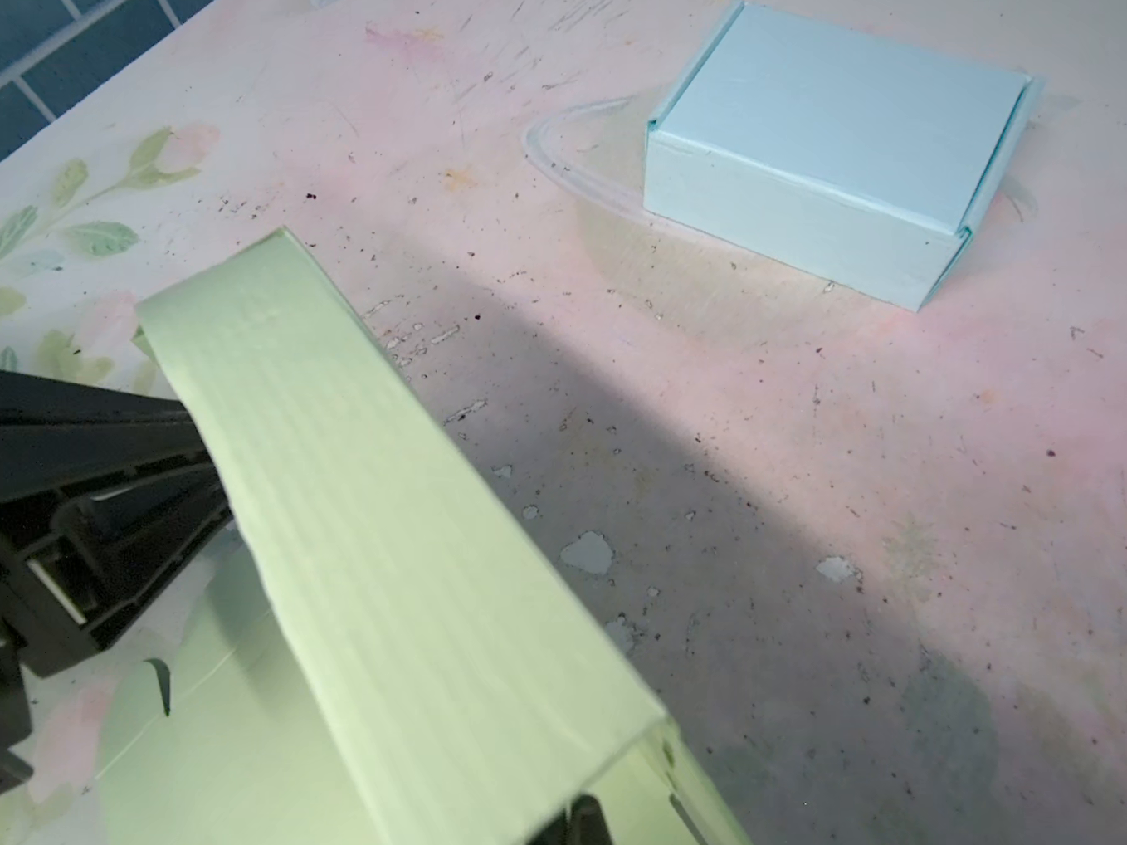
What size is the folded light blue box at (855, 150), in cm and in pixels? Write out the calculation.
Physical size ≈ 15.2 cm
Edges: (677, 84), (991, 201)
Apparent size = √((991 - 677)² + (201 - 84)²) = 335 px
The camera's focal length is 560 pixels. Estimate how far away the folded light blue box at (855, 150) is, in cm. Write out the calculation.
Distance = focal length · physical size / apparent size = 560 · 15.2 / 335 = 25.4 cm
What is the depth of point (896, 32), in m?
0.34
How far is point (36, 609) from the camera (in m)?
0.14
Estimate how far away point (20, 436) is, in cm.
12.9
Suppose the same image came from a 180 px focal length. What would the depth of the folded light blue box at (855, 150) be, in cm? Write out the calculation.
Distance = focal length · physical size / apparent size = 180 · 15.2 / 335 = 8.2 cm
